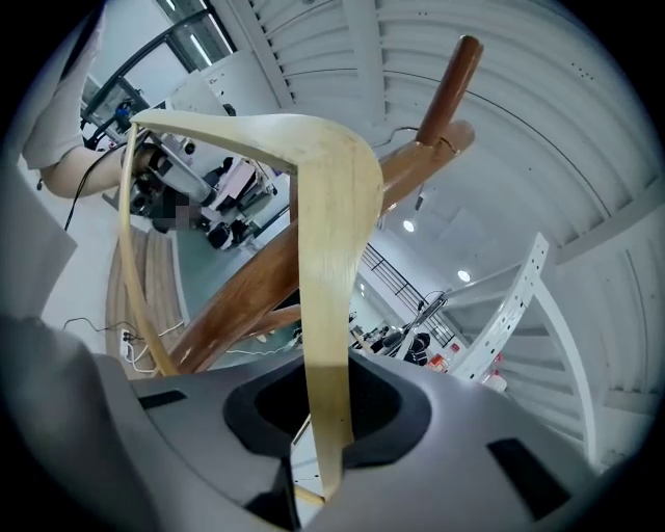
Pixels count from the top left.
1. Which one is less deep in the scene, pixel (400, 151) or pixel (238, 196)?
pixel (400, 151)
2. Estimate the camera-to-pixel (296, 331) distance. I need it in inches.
123.6
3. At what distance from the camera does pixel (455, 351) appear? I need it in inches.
15.9
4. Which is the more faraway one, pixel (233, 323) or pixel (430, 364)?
pixel (430, 364)
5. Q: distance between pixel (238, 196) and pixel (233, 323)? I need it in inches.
108.4
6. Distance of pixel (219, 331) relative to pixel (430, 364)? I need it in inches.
21.9
